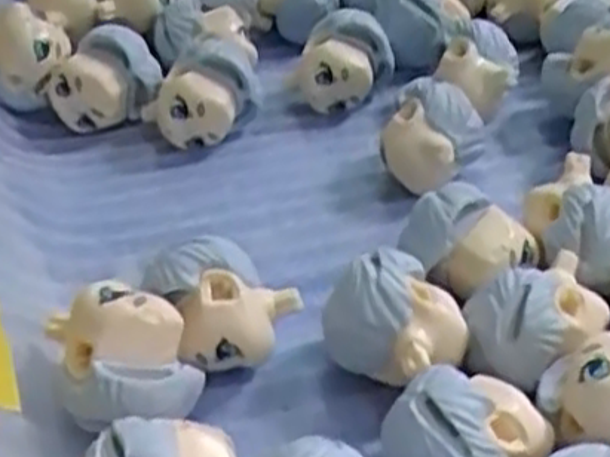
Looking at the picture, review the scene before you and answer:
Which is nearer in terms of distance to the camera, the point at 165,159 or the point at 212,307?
the point at 212,307

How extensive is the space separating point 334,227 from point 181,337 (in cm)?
6.0

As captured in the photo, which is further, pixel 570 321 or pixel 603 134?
pixel 603 134

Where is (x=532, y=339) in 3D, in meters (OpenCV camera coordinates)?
(0.041, 0.020, 0.176)

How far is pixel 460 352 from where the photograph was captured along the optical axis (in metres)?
0.180

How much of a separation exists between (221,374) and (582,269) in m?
0.074

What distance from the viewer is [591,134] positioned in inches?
9.10

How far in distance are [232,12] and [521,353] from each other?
13.9 centimetres

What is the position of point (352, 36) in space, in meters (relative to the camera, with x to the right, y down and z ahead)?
(0.013, -0.051, 0.259)

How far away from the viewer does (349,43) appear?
0.257 metres

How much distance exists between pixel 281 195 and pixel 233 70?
0.034m

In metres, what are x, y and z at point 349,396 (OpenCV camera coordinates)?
(0.009, 0.032, 0.190)

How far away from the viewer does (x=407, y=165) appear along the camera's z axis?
0.229 m

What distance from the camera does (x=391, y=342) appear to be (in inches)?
6.96

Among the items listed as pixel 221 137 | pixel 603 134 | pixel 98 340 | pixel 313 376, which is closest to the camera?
pixel 98 340

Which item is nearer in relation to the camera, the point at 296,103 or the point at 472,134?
the point at 472,134

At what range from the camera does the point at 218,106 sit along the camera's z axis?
0.243 meters

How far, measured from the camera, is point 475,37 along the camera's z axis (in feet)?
0.825

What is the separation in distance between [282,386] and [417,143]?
69 millimetres

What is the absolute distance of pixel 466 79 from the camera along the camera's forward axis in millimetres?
249

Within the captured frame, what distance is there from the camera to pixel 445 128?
0.748 feet

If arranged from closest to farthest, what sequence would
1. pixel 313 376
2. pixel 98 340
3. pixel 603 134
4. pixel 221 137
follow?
pixel 98 340 < pixel 313 376 < pixel 603 134 < pixel 221 137

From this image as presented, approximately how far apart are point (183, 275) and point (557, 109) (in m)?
0.124
